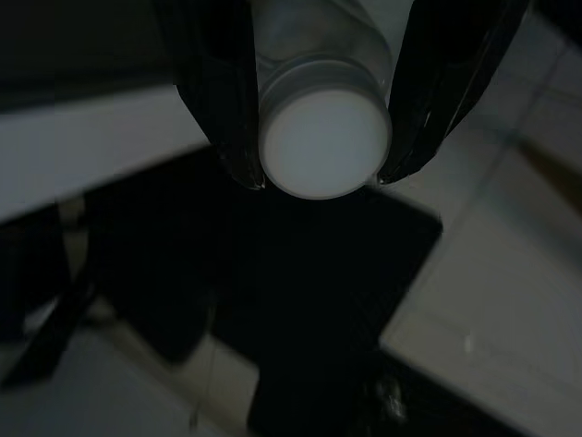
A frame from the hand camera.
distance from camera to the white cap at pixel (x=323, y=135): 8.3 cm
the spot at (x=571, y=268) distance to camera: 82.6 cm
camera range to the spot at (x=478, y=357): 99.7 cm
